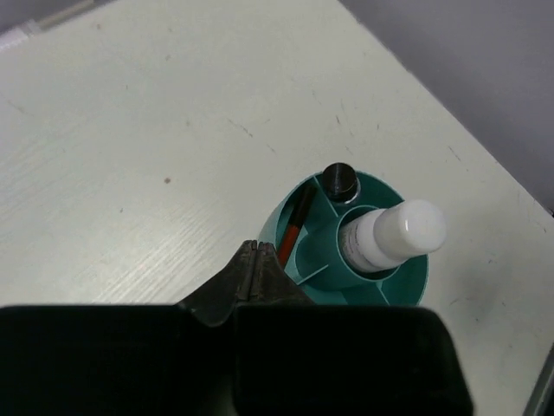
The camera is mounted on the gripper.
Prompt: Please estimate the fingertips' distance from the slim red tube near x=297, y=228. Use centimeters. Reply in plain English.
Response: The gap from the gripper tips to the slim red tube near x=297, y=228 is around 15.0 cm.

